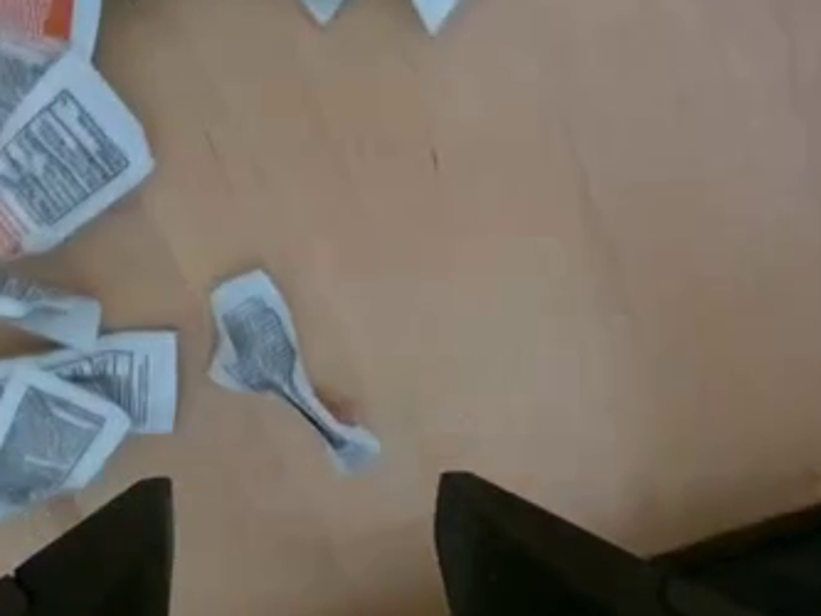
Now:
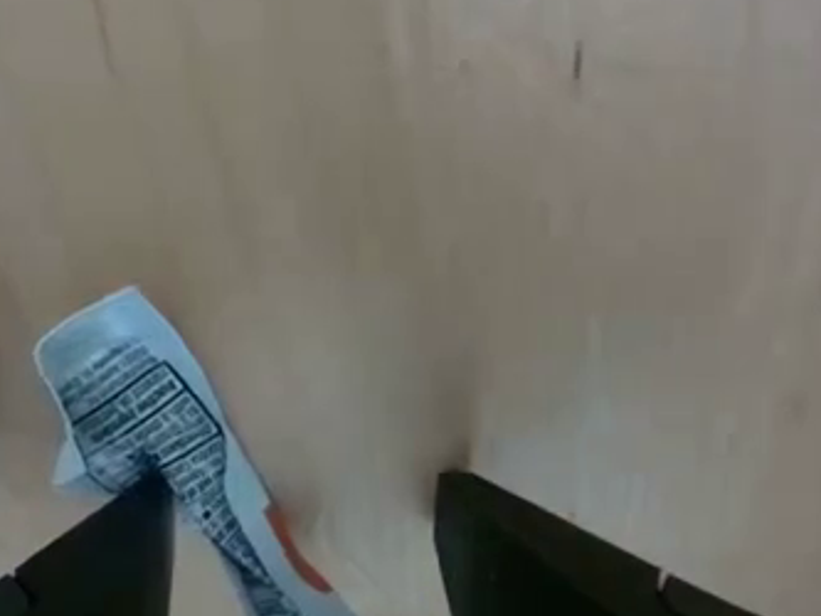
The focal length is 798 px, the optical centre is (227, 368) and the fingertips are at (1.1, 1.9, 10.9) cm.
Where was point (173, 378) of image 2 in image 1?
[274, 316]
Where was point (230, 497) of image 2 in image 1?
[296, 382]
